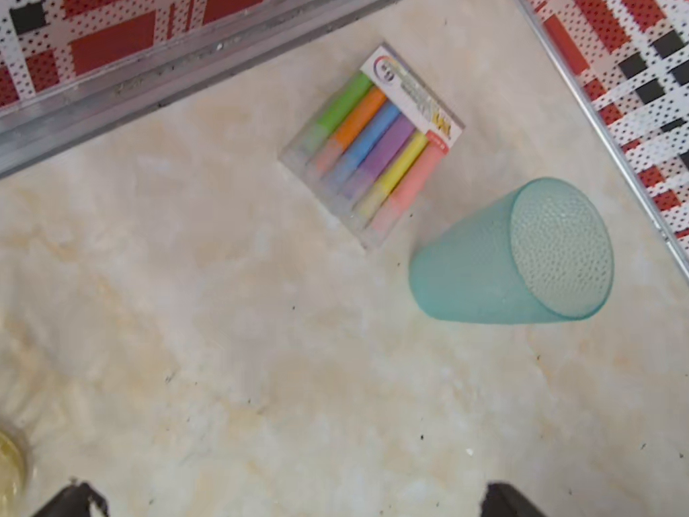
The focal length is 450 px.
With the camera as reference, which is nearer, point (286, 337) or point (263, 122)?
point (286, 337)

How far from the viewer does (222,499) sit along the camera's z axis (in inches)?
10.87

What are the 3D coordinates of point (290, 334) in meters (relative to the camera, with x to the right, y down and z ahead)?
(-0.040, 0.050, 0.317)

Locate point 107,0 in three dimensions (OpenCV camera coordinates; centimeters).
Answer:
(-15.8, -16.1, 28.1)

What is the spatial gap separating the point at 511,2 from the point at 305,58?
25.5 cm

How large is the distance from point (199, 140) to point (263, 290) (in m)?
0.111

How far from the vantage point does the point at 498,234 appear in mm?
272

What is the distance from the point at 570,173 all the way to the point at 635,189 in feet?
0.383

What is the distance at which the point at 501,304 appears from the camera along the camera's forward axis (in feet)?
0.938

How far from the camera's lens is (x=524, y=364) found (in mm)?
404

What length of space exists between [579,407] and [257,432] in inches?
11.20

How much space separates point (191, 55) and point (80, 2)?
3.70 inches

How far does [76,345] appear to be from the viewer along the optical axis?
255mm

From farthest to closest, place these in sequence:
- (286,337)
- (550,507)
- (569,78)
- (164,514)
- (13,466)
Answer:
1. (569,78)
2. (550,507)
3. (286,337)
4. (164,514)
5. (13,466)

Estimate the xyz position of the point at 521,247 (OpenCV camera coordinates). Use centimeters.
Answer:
(9.5, -0.6, 26.6)

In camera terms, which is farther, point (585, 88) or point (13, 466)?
point (585, 88)

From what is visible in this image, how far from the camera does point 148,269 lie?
282 millimetres

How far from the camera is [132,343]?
269 millimetres

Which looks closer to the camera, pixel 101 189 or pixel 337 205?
pixel 101 189

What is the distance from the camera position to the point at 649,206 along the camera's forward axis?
21.54 inches

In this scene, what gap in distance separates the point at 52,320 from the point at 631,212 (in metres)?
0.532

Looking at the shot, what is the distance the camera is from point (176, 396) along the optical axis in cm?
27.5

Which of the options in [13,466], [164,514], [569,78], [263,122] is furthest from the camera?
[569,78]
